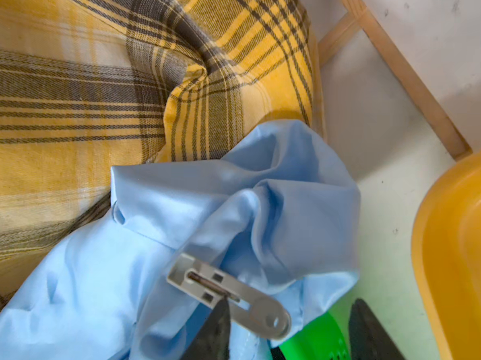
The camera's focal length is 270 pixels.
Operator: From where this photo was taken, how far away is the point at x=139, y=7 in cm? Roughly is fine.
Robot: Roughly 21 centimetres
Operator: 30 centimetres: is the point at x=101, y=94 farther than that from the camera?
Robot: No
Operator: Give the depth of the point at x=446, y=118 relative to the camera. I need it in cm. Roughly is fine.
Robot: Roughly 15 centimetres
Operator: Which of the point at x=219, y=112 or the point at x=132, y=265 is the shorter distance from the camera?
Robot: The point at x=132, y=265
